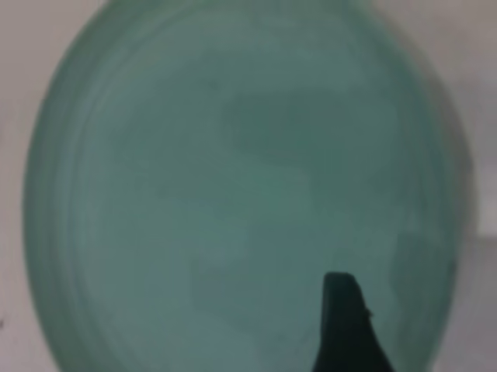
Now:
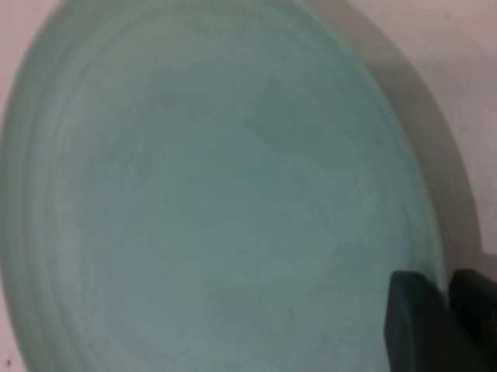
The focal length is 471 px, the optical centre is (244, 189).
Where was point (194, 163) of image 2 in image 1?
[234, 141]
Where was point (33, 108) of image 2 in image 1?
[75, 79]
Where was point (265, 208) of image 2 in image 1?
[296, 186]
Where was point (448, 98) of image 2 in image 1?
[465, 106]
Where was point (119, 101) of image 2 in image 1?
[167, 81]
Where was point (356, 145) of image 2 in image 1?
[384, 138]
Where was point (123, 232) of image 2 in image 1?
[153, 199]
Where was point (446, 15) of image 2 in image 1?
[470, 41]
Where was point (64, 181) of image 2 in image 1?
[99, 149]
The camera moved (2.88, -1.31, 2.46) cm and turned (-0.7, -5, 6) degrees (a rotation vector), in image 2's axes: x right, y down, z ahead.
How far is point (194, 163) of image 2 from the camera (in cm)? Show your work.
Same point in image 1: (234, 141)
Lens distortion: small
With the camera's turn undone = (234, 141) rotated by (0.7, 5, -6) degrees = (270, 134)
Disparity in x = 270 - 194 = 76 px
Pixels from centre = 270 - 244 = 26 px
Depth = (focal length · move right - pixels from centre · move ahead) / disparity = (471 · 2.88 - 26 · 2.46) / 76 = (1356.48 - 63.96) / 76 = 1292.52 / 76 = 17.0 cm
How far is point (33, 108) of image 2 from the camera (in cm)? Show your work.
Same point in image 1: (75, 79)
Lens distortion: small
With the camera's turn undone = (75, 79) rotated by (0.7, 5, -6) degrees = (109, 92)
Disparity in x = 109 - 33 = 76 px
Pixels from centre = 109 - 244 = -135 px
Depth = (focal length · move right - pixels from centre · move ahead) / disparity = (471 · 2.88 - (-135) · 2.46) / 76 = (1356.48 - (-332.1)) / 76 = 1688.58 / 76 = 22.2 cm
